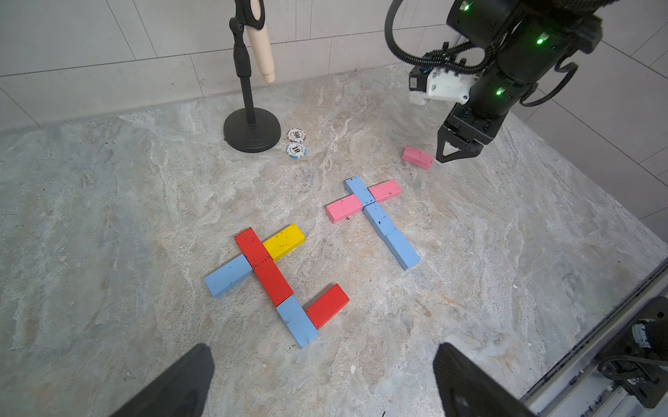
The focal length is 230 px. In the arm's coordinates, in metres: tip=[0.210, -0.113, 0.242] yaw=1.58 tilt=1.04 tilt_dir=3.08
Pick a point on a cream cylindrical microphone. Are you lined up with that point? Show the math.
Cream cylindrical microphone: pixel (258, 37)
Going straight down, the gripper lands at: (301, 367)
Offset right in the image ≈ -0.095 m
Offset up in the image ≈ 0.417 m
Image right, in the arm's axes = (cos(yaw), sin(yaw)) = (cos(1.58), sin(1.58)) = (-0.009, 1.000)
Image up, in the arm's axes = (-sin(yaw), cos(yaw)) = (-1.000, -0.009)
Move = offset right × image right + offset up × image up = -0.095 × (-0.009, 1.000) + 0.417 × (-1.000, -0.009) = (-0.416, -0.099) m
New position = tip + move = (0.210, -0.113) + (-0.416, -0.099) = (-0.206, -0.212) m
Distance to move = √((-0.416)² + (-0.099)²) = 0.428 m
Lined up (within 0.02 m)? 0.428 ≥ 0.02, so no
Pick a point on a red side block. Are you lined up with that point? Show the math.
Red side block: pixel (330, 303)
Going straight down, the gripper lands at: (301, 367)
Offset right in the image ≈ 0.037 m
Offset up in the image ≈ 0.072 m
Image right, in the arm's axes = (cos(yaw), sin(yaw)) = (cos(1.58), sin(1.58)) = (-0.009, 1.000)
Image up, in the arm's axes = (-sin(yaw), cos(yaw)) = (-1.000, -0.009)
Move = offset right × image right + offset up × image up = 0.037 × (-0.009, 1.000) + 0.072 × (-1.000, -0.009) = (-0.072, 0.036) m
New position = tip + move = (0.210, -0.113) + (-0.072, 0.036) = (0.138, -0.077) m
Distance to move = √((-0.072)² + 0.036²) = 0.080 m
Lined up (within 0.02 m)? 0.080 ≥ 0.02, so no
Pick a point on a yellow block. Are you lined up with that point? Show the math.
Yellow block: pixel (288, 238)
Going straight down, the gripper lands at: (301, 367)
Offset right in the image ≈ -0.029 m
Offset up in the image ≈ 0.162 m
Image right, in the arm's axes = (cos(yaw), sin(yaw)) = (cos(1.58), sin(1.58)) = (-0.009, 1.000)
Image up, in the arm's axes = (-sin(yaw), cos(yaw)) = (-1.000, -0.009)
Move = offset right × image right + offset up × image up = -0.029 × (-0.009, 1.000) + 0.162 × (-1.000, -0.009) = (-0.162, -0.030) m
New position = tip + move = (0.210, -0.113) + (-0.162, -0.030) = (0.048, -0.143) m
Distance to move = √((-0.162)² + (-0.030)²) = 0.165 m
Lined up (within 0.02 m)? 0.165 ≥ 0.02, so no
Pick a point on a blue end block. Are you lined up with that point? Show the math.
Blue end block: pixel (295, 319)
Going straight down, the gripper lands at: (301, 367)
Offset right in the image ≈ -0.011 m
Offset up in the image ≈ 0.051 m
Image right, in the arm's axes = (cos(yaw), sin(yaw)) = (cos(1.58), sin(1.58)) = (-0.009, 1.000)
Image up, in the arm's axes = (-sin(yaw), cos(yaw)) = (-1.000, -0.009)
Move = offset right × image right + offset up × image up = -0.011 × (-0.009, 1.000) + 0.051 × (-1.000, -0.009) = (-0.051, -0.011) m
New position = tip + move = (0.210, -0.113) + (-0.051, -0.011) = (0.159, -0.124) m
Distance to move = √((-0.051)² + (-0.011)²) = 0.052 m
Lined up (within 0.02 m)? 0.052 ≥ 0.02, so no
